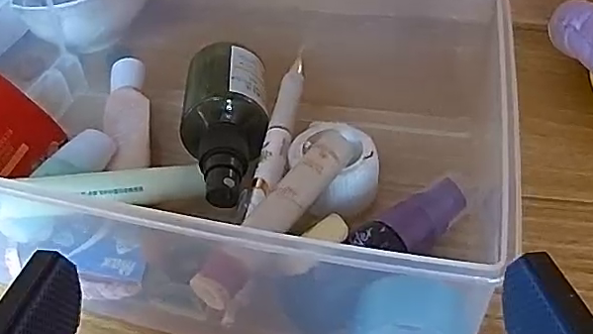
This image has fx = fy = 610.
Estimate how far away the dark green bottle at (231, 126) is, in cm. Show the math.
True size ≈ 3.8 cm
Opposite edges: (181, 120), (266, 131)
Size in pixels = √((266 - 181)² + (131 - 120)²) = 86 px
Depth = focal length · true size / size in pixels = 610 · 3.8 / 86 = 27.0 cm
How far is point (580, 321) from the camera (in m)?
0.081
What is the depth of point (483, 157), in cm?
27.4
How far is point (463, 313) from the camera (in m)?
0.160
